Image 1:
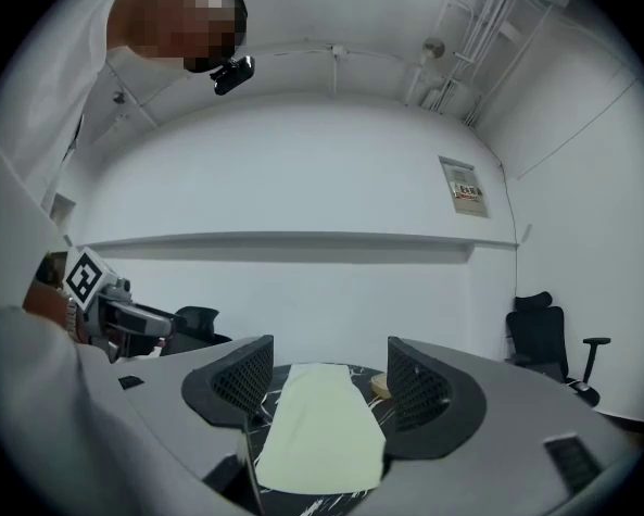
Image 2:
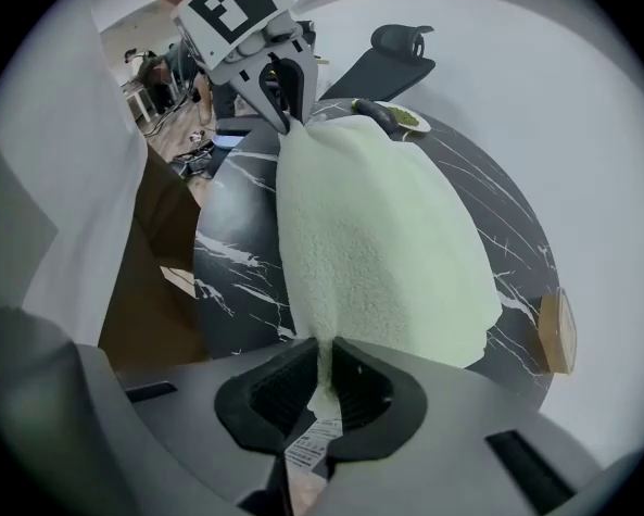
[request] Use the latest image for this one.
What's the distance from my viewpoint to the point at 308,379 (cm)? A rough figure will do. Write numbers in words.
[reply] nine centimetres
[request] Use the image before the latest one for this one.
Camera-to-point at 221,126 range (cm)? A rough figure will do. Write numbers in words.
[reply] one hundred fifteen centimetres
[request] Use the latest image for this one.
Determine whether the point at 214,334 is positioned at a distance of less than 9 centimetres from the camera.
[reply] no
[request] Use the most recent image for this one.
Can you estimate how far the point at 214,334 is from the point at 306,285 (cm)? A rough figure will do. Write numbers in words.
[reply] nine centimetres
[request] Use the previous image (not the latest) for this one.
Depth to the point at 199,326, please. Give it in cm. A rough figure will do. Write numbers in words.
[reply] seventy-one centimetres
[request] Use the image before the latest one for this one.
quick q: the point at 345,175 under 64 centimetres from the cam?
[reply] no
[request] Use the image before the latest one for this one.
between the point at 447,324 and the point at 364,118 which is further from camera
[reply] the point at 364,118
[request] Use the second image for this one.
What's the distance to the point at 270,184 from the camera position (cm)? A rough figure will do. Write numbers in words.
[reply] eighteen centimetres
